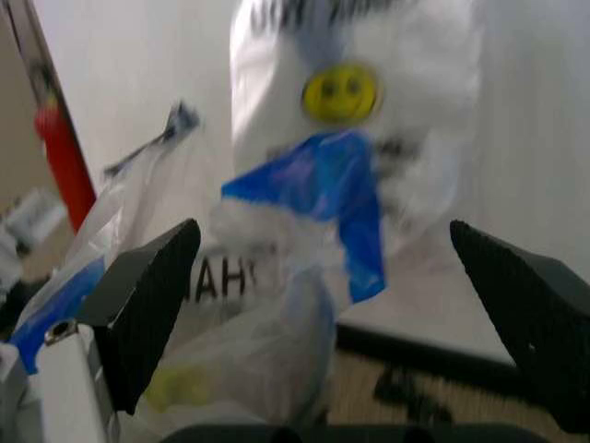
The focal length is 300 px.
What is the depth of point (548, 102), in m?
0.326
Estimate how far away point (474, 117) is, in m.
0.314
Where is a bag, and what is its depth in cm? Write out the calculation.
Location: (385, 68)
Opposite edges: (232, 126), (473, 126)
Apparent size = 473 - 232 = 241 px
Actual size ~ 29.8 cm
Distance from the camera = focal length * actual size / apparent size = 300 * 29.8 / 241 = 37.1 cm
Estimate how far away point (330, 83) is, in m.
0.397
